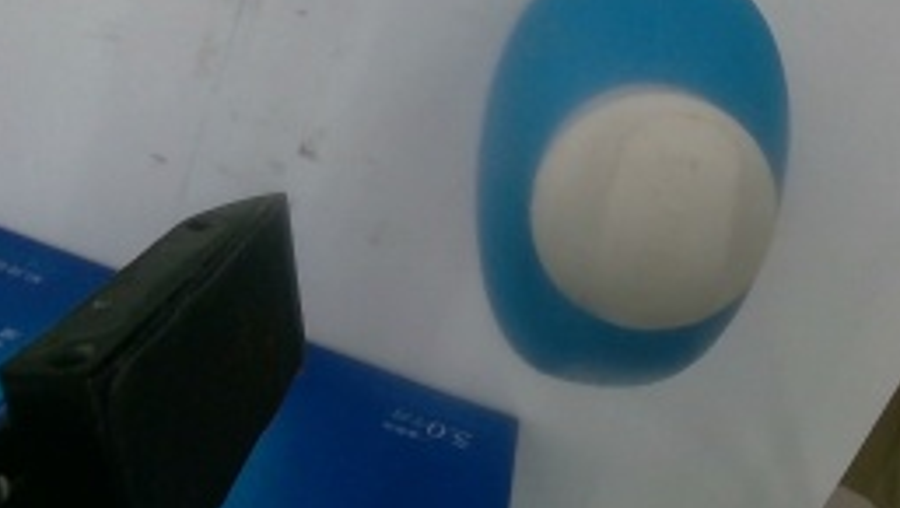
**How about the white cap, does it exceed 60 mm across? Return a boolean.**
false

